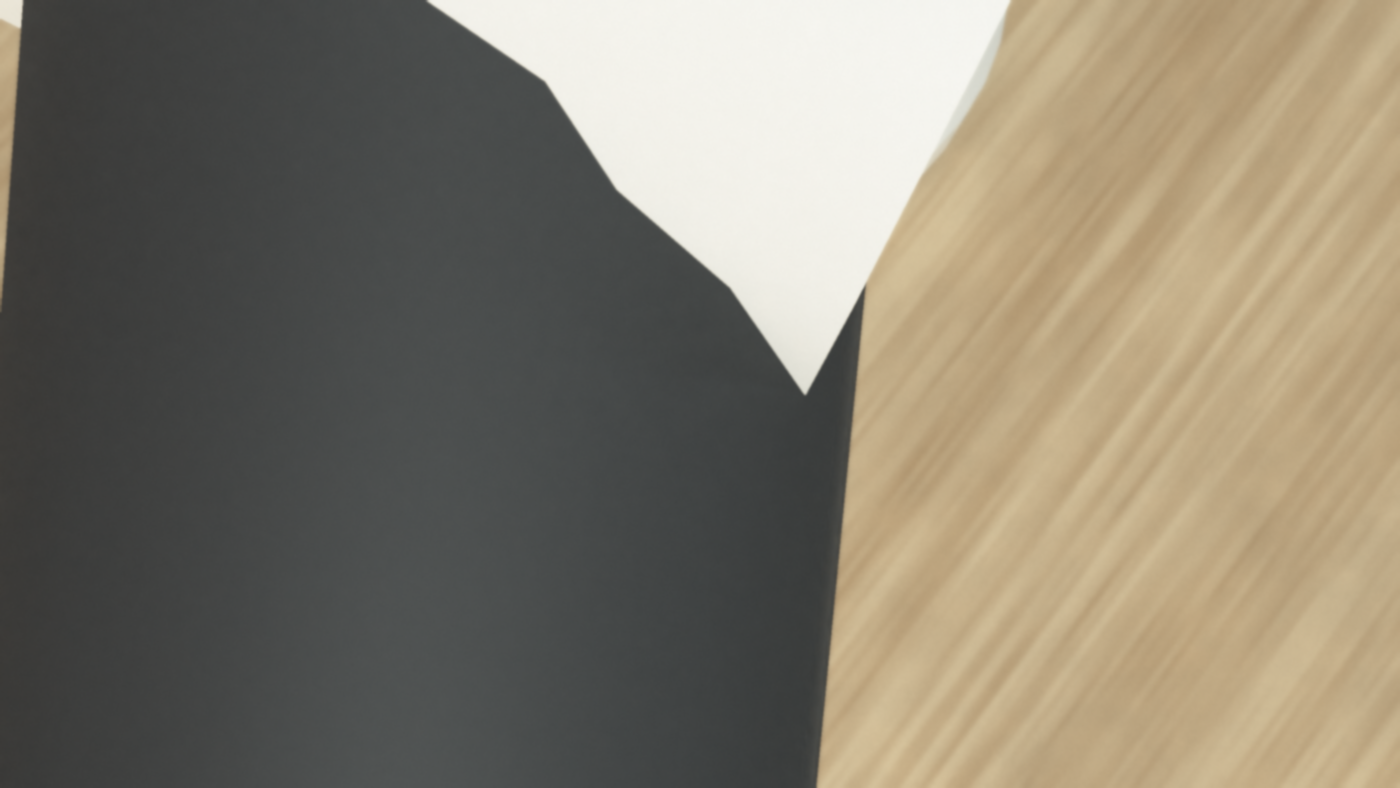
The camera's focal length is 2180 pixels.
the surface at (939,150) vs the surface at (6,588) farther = the surface at (939,150)
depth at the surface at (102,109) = 0.170 m
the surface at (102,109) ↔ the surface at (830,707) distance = 0.413 m
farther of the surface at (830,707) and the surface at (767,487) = the surface at (830,707)
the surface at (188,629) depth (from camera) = 0.167 m
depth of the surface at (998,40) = 0.560 m
